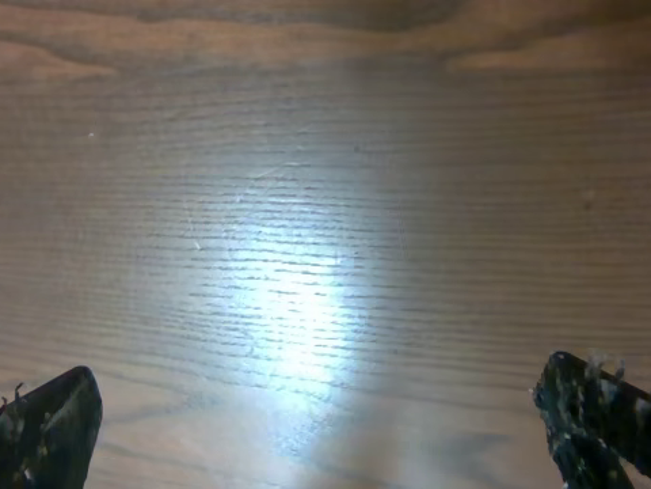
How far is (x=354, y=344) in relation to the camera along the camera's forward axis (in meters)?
0.227

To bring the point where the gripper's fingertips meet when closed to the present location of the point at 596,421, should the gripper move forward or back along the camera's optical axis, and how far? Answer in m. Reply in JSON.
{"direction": "back", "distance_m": 0.022}

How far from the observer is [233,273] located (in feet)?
0.723

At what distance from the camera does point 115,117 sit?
0.644ft

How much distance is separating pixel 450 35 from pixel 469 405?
0.580 feet

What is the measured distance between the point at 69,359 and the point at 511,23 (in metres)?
0.288

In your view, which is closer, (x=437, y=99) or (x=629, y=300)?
(x=437, y=99)

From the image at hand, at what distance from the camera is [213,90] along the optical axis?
0.186 m

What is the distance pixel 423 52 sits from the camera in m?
0.170

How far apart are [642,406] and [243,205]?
16.8cm

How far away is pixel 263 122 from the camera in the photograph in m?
0.189

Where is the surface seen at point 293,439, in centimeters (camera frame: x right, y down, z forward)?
(-1.9, 11.6, 26.0)

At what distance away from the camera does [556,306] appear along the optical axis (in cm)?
20.3

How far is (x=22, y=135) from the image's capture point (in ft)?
0.677

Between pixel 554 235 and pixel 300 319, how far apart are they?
0.403 feet

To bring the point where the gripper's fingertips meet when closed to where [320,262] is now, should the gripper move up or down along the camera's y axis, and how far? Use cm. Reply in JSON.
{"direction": "up", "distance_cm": 2.6}

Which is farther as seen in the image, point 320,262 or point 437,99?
point 320,262

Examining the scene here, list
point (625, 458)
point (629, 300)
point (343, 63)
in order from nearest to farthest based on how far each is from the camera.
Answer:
point (625, 458), point (343, 63), point (629, 300)

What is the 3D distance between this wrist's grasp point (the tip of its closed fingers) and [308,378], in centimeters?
15.0

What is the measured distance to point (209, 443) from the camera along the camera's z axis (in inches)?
10.73

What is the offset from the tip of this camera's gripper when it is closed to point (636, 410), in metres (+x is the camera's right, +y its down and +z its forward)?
(0.051, -0.010, -0.028)

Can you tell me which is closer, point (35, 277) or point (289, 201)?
point (289, 201)

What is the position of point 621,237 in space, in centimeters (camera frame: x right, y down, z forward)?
(12.3, -0.3, 18.7)

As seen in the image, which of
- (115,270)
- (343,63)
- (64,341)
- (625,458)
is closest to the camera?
(625,458)

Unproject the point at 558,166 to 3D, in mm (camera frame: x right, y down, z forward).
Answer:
(93, -31, 179)

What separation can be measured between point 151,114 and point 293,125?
0.065 m

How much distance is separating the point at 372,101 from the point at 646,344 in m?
0.165
